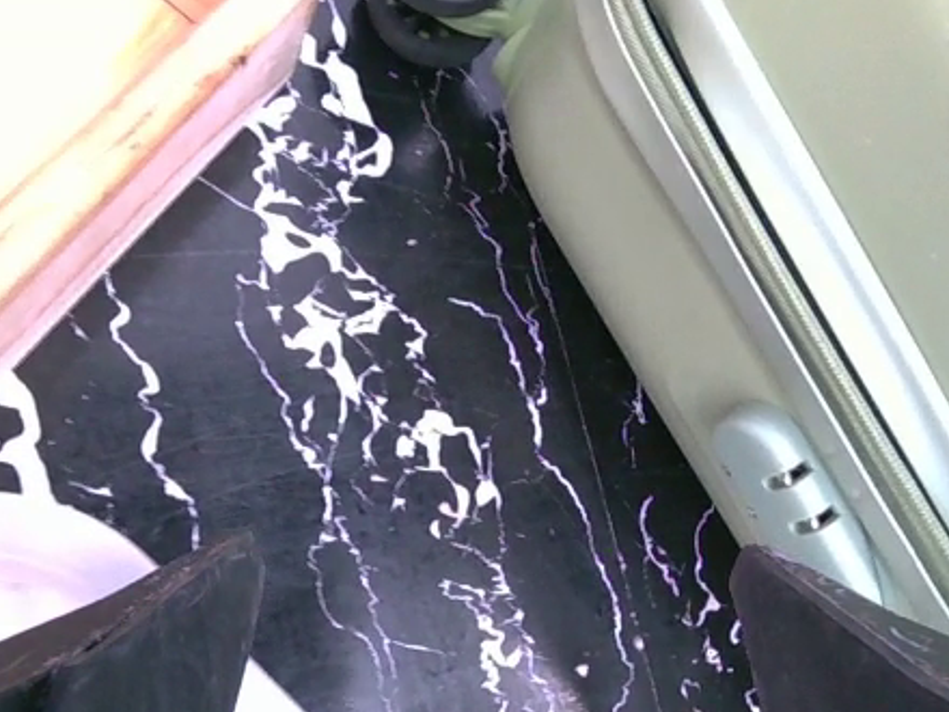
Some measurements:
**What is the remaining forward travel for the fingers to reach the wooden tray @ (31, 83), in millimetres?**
175 mm in the pointing direction.

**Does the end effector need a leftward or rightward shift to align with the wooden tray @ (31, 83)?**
Left, as far as I can tell.

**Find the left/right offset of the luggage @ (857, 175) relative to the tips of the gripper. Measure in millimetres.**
I'd say 87 mm to the right.

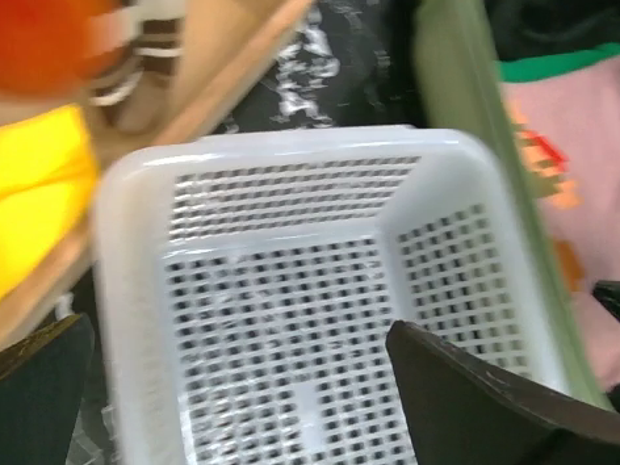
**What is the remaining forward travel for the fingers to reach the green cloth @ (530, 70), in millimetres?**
324 mm in the pointing direction.

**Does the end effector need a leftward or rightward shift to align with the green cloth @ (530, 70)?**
Right, as far as I can tell.

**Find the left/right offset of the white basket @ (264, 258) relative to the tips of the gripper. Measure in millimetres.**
I'd say 12 mm to the right.

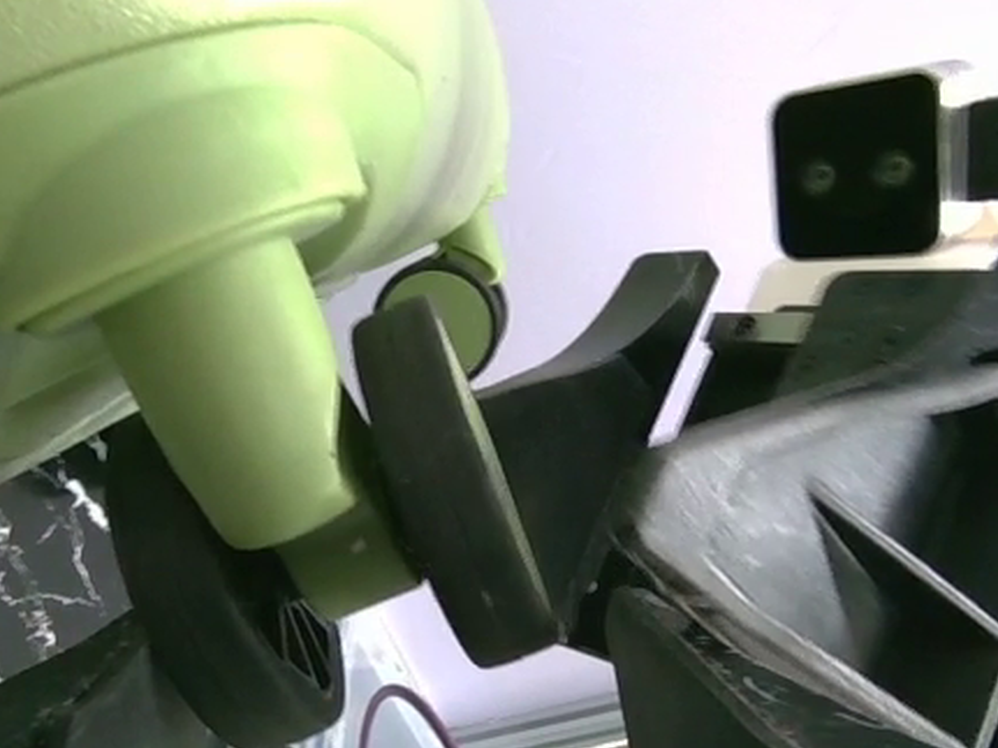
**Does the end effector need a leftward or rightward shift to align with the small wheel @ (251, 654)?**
Left, as far as I can tell.

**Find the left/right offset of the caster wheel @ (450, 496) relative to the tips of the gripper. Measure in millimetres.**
I'd say 4 mm to the right.

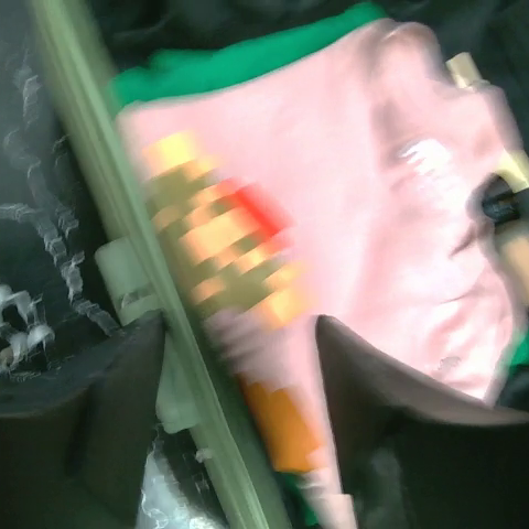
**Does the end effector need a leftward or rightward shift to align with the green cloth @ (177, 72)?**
Left, as far as I can tell.

